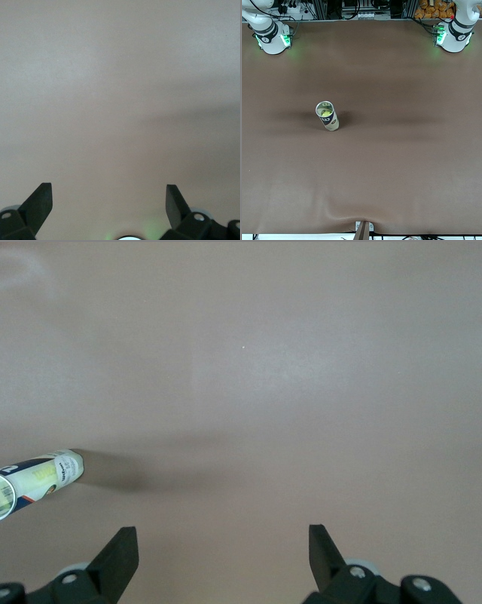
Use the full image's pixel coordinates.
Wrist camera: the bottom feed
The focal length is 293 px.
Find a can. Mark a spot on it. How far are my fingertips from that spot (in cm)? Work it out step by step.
Where the fingertips would meet: at (223, 530), depth ≈ 16.4 cm
Can: at (37, 475), depth ≈ 47.8 cm
Forward = object depth - fingertip depth = 47.8 - 16.4 = 31.4 cm
Right of the fingertips ≈ -32.9 cm
Down from the fingertips ≈ 2.5 cm
Distance = √(forward² + right² + down²) = √(31.4² + (-32.9)² + 2.5²) = 45.5 cm
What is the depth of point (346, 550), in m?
0.659
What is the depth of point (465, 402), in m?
0.628
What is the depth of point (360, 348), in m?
0.614
